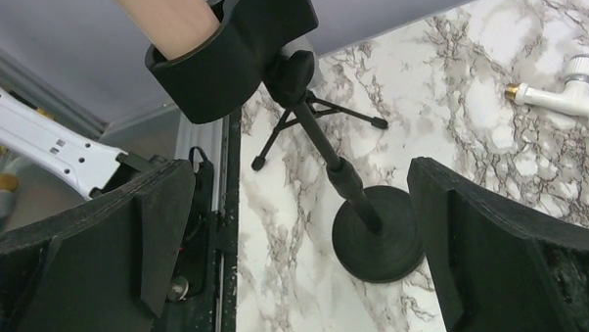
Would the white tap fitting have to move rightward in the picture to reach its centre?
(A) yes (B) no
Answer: (B)
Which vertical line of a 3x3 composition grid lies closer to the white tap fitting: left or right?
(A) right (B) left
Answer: (A)
